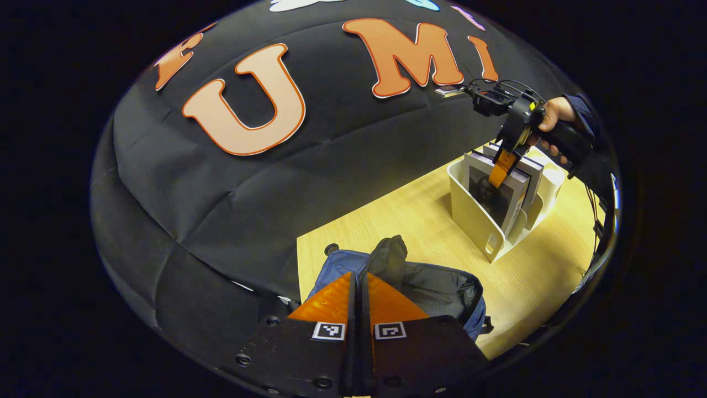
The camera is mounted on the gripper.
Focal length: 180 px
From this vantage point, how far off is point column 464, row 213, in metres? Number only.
0.403
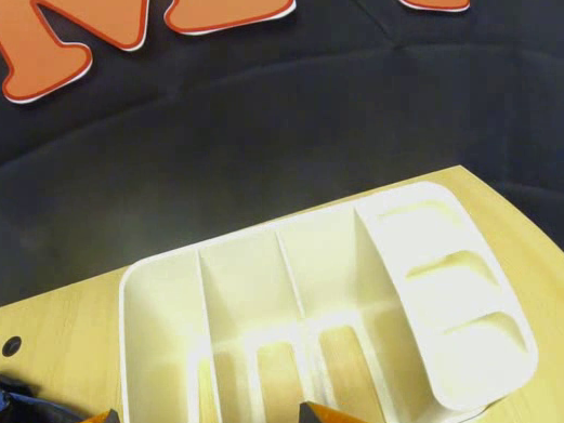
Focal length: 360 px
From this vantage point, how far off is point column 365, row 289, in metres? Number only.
0.389
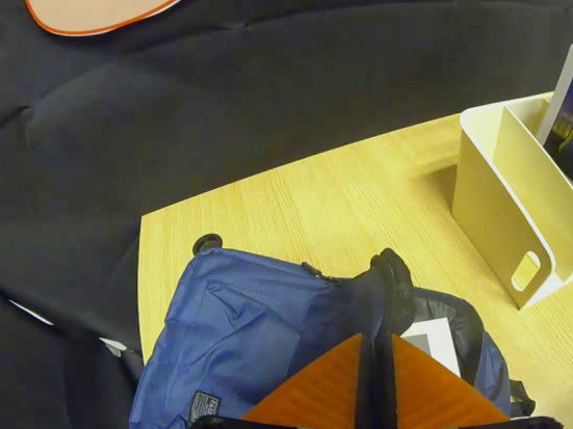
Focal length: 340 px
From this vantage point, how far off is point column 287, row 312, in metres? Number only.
0.352
